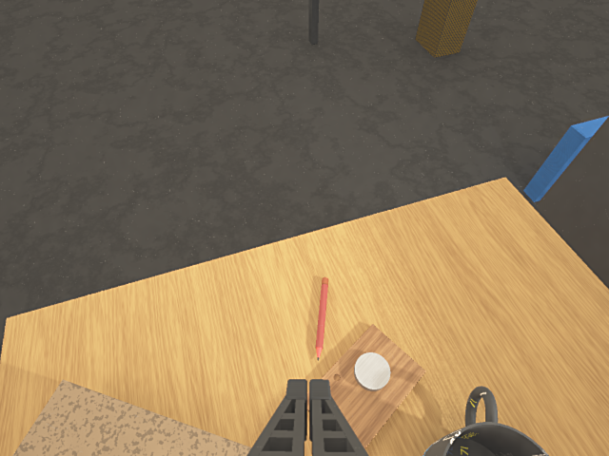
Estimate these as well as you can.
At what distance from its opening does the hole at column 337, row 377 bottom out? 0.4 cm
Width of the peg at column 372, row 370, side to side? 3.8 cm
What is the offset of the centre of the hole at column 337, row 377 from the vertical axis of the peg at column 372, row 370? 3.8 cm
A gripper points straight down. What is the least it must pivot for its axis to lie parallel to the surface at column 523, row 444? 1 degree
